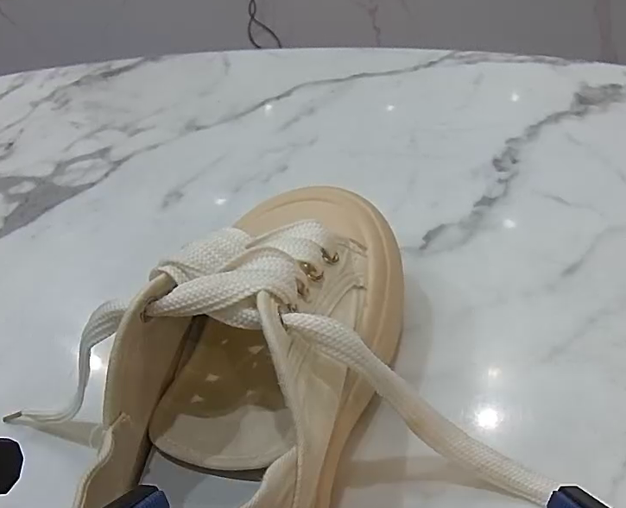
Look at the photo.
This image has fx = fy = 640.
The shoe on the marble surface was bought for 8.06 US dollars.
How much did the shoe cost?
8.06 US dollars
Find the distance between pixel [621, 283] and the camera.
33.5 cm
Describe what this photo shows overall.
A cream and tan shoe with wide off-white laces rests on a glossy white surface with grey marble veining. Small dark parts show at the bottom edge, and a thin dark cord is visible against the grey background at the top. Bright spots of light reflect off the polished surface.
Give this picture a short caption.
Cream lace-up shoe on white marble
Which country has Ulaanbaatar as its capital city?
Ulaanbaatar is the capital of Mongolia.
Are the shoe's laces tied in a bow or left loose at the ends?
The lace ends are loose and not tied in a bow.
